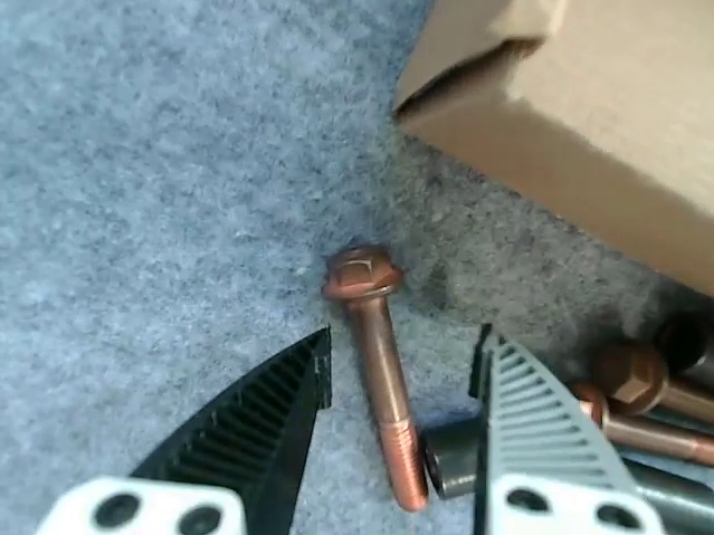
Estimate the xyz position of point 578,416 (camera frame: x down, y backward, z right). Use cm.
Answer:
(2.8, -9.4, 4.1)

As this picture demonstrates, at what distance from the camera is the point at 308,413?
0.110m

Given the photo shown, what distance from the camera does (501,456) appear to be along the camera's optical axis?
8.5 centimetres

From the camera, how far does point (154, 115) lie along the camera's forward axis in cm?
11.6

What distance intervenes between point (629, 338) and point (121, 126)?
145mm

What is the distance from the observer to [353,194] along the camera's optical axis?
126 mm

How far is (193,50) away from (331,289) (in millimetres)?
63

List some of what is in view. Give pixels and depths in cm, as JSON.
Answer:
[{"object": "copper bolt", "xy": [379, 370], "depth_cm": 12.7}, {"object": "cardboard box", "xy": [580, 124], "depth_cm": 6.9}]

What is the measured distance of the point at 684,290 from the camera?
14.5cm

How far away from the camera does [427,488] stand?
14.0 centimetres

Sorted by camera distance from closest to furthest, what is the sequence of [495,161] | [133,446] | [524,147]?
[524,147] → [495,161] → [133,446]

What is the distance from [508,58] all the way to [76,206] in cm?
9.9

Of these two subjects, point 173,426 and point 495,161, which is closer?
point 495,161

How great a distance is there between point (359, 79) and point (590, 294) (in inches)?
3.36

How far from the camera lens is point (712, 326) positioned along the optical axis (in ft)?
0.438

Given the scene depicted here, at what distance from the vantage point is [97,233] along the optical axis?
0.389ft

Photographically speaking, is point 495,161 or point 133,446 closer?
point 495,161

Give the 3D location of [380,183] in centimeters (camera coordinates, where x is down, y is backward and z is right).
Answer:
(-2.1, -12.7, 0.6)
